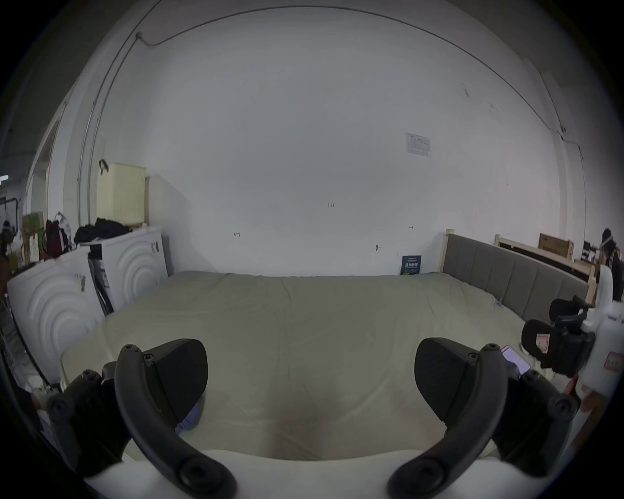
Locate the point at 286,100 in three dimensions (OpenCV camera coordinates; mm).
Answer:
(-182, -1061, 1018)

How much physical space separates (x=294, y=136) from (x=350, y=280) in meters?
1.02

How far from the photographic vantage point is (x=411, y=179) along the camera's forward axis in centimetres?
116.5

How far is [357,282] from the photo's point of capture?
3.612ft

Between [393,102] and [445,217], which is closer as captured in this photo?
[393,102]

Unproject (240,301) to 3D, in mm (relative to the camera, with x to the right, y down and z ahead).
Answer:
(-348, 249, 828)

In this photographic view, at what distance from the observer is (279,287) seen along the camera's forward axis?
1024 millimetres

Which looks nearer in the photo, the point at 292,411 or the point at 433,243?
the point at 292,411

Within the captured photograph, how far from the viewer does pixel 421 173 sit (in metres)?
1.15

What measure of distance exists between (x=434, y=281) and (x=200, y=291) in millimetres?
1442

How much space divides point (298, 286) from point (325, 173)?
74.2 centimetres

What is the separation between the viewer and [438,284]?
1.00 meters

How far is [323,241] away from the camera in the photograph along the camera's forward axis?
125.3 centimetres

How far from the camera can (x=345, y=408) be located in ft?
1.10

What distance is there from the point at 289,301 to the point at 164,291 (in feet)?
2.43

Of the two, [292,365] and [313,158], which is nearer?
[292,365]

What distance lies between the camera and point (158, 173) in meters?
1.08

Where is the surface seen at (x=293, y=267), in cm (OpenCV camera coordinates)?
(-13.3, 12.2, 128.7)

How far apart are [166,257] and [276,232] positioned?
1000 millimetres

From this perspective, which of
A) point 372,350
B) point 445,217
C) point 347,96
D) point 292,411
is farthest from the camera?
point 445,217

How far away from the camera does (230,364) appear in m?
0.45

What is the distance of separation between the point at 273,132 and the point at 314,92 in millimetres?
435

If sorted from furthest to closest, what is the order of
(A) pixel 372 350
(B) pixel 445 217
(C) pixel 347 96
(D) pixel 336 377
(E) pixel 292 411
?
(B) pixel 445 217 > (C) pixel 347 96 > (A) pixel 372 350 > (D) pixel 336 377 > (E) pixel 292 411
